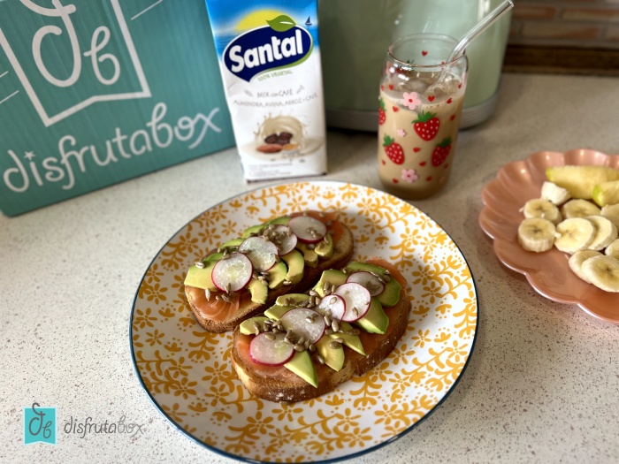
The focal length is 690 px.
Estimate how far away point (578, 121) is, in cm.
71.8
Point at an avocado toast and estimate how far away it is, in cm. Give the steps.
Pixel: (323, 333)
Endpoints: (241, 379), (406, 284)
Size in pixels = sqrt((406 - 241)^2 + (379 - 284)^2) = 190 px
Actual size ≈ 13.9 cm
Depth = focal length * actual size / size in pixels = 690 * 13.9 / 190 = 50.5 cm
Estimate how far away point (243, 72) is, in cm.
58.9
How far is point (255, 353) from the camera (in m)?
0.497
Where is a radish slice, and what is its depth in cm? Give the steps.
Pixel: (271, 349)
Endpoints: (249, 346), (294, 352)
Size in pixels = sqrt((294 - 249)^2 + (352 - 346)^2) = 45 px
Actual size ≈ 3.2 cm
Depth = focal length * actual size / size in pixels = 690 * 3.2 / 45 = 49.1 cm
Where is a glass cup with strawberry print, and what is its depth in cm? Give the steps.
Pixel: (419, 115)
Endpoints: (410, 198), (428, 34)
Size in pixels = sqrt((428 - 410)^2 + (198 - 34)^2) = 165 px
Actual size ≈ 14.2 cm
Depth = focal length * actual size / size in pixels = 690 * 14.2 / 165 = 59.4 cm
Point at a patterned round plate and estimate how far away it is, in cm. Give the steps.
Pixel: (355, 401)
Endpoints: (138, 372), (475, 298)
Size in pixels = sqrt((475 - 138)^2 + (372 - 298)^2) = 345 px
Actual size ≈ 26.0 cm
Depth = focal length * actual size / size in pixels = 690 * 26.0 / 345 = 52.0 cm
